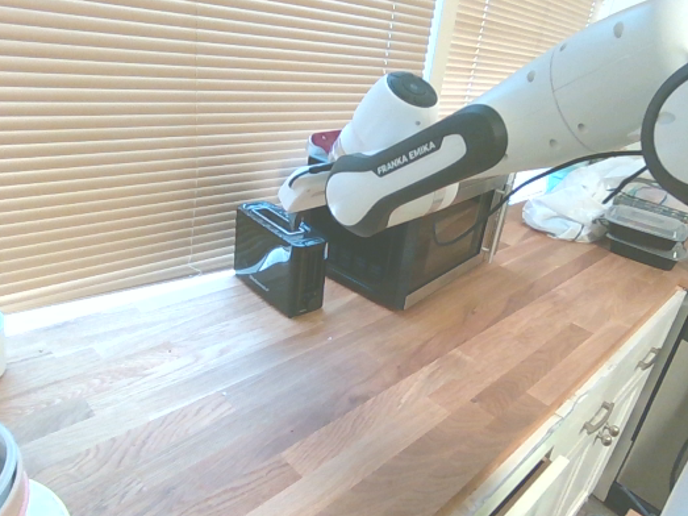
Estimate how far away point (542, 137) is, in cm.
46.9
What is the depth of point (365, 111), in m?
0.665
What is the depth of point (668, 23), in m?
0.384
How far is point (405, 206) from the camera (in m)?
0.627
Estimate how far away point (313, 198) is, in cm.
77.4
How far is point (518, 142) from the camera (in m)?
0.478
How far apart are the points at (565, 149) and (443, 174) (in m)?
0.113
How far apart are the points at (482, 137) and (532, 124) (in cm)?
4.5
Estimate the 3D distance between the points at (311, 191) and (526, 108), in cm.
36.5
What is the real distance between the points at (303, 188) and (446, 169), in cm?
28.5
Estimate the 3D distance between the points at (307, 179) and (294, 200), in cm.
4.0
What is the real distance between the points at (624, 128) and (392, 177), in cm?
22.7
